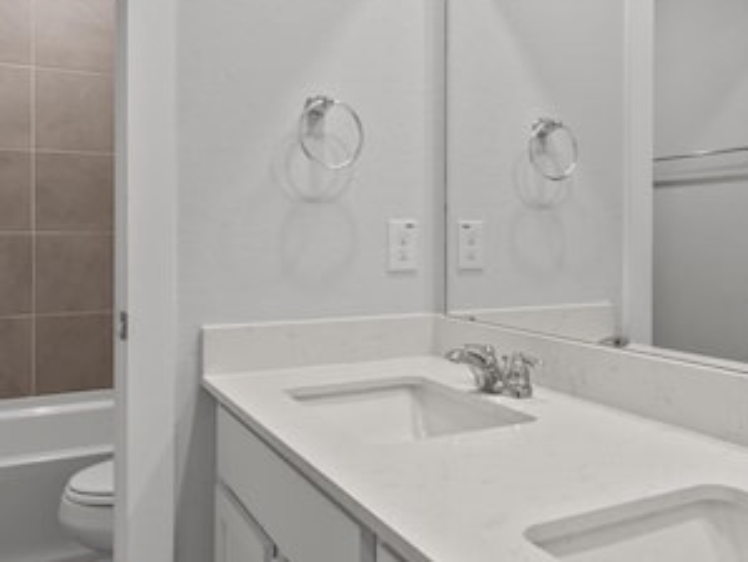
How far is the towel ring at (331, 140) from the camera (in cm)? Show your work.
Opposite edges: (330, 96), (330, 170)
True size: about 16.3 cm
Size in pixels = 170 - 96 = 74 px
Focal length: about 740 px
Depth = focal length * true size / size in pixels = 740 * 16.3 / 74 = 163.0 cm
